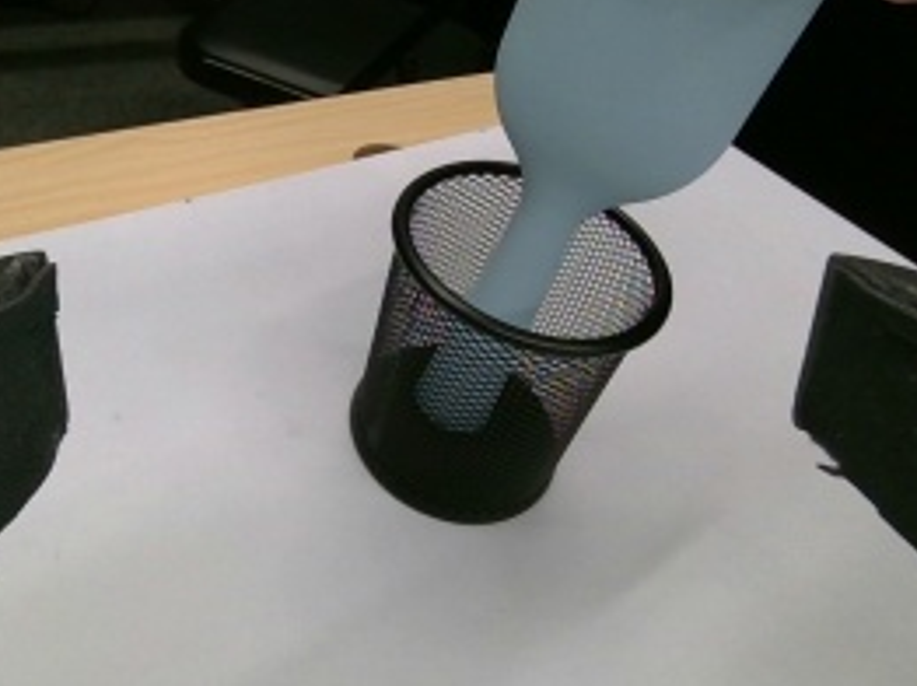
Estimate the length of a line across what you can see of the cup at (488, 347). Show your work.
Physical size: about 7.3 cm
Endpoints: (381, 301), (596, 394)
Size in the image = sqrt((596 - 381)^2 + (394 - 301)^2) = 234 px
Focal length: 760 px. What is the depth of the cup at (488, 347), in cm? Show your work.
Distance from the camera = focal length * physical size / size in the image = 760 * 7.3 / 234 = 23.7 cm
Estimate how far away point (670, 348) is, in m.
0.37
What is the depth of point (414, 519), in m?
0.27
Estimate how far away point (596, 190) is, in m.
0.23
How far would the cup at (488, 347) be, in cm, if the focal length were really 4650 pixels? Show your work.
Distance from the camera = focal length * physical size / size in the image = 4650 * 7.3 / 234 = 145.1 cm
